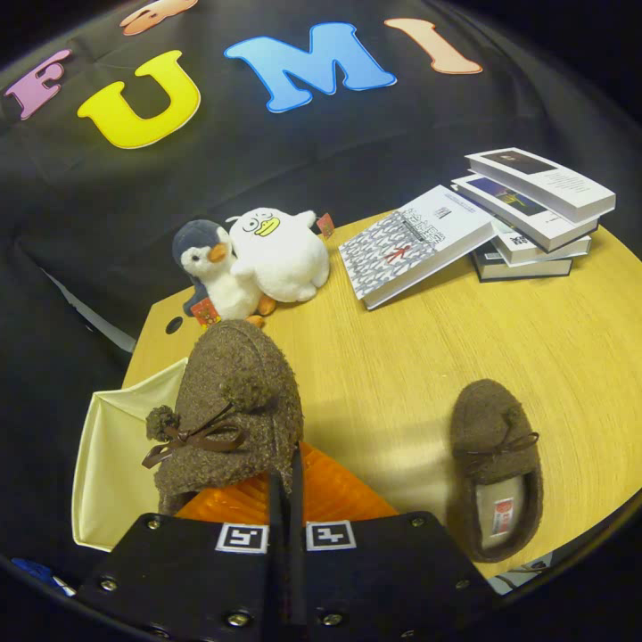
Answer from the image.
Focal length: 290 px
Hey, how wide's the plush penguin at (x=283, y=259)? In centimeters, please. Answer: approx. 15.4 centimeters
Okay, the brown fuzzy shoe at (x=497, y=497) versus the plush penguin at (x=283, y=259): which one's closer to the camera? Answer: the brown fuzzy shoe
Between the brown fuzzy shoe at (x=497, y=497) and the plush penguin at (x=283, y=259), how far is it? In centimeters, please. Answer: approx. 48.3 centimeters
